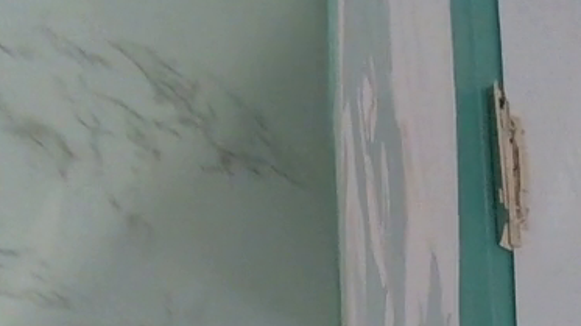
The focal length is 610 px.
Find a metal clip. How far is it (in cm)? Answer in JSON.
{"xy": [513, 192], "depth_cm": 34.4}
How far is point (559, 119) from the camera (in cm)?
39.3
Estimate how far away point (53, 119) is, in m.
0.225
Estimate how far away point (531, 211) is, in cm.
35.4
